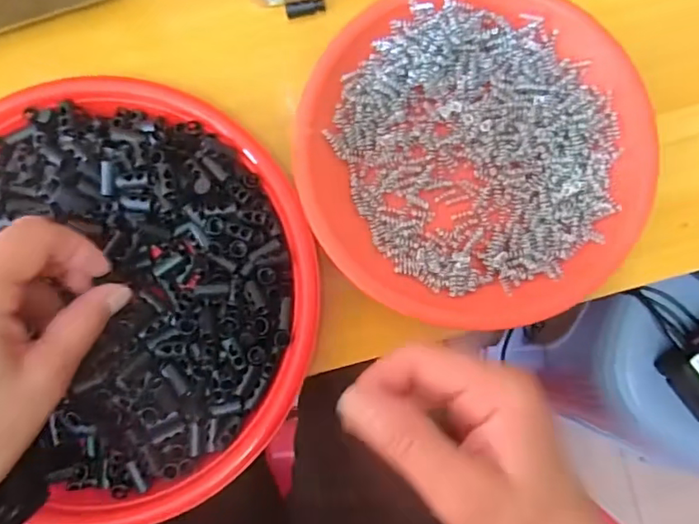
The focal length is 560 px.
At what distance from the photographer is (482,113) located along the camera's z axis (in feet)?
1.07

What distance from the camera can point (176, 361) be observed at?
0.31 metres

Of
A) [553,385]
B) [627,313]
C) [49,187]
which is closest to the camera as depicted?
[49,187]

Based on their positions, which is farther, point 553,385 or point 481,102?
point 553,385

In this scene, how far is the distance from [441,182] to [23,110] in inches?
9.42

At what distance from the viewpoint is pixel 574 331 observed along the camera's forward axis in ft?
1.96

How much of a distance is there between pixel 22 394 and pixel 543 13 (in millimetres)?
323

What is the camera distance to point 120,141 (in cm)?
30.6

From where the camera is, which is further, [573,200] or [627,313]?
[627,313]

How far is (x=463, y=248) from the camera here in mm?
322

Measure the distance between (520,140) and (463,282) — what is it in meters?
0.09

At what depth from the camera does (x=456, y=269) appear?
31.6cm

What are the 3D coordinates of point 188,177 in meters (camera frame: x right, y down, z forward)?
(-0.087, -0.046, 0.303)

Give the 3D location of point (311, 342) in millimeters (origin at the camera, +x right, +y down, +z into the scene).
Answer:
(-20, 43, 300)

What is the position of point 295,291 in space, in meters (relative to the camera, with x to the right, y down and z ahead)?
(-0.029, 0.016, 0.306)

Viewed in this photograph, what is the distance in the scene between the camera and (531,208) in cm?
32.2

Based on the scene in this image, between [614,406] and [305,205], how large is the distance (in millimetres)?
396

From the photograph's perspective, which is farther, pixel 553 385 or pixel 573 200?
pixel 553 385

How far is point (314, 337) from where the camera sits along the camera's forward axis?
11.83 inches

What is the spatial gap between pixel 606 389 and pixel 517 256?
0.29 meters

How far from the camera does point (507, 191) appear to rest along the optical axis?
1.066 feet

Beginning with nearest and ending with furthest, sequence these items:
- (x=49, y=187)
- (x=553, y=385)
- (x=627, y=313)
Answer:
(x=49, y=187), (x=627, y=313), (x=553, y=385)

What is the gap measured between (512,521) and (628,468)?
0.71m
